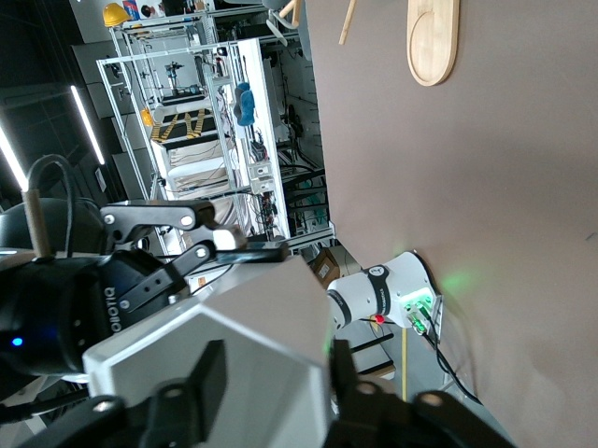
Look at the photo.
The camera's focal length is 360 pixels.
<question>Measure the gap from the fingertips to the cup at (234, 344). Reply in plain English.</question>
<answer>The distance separating the cup at (234, 344) from the fingertips is 2.1 centimetres.</answer>
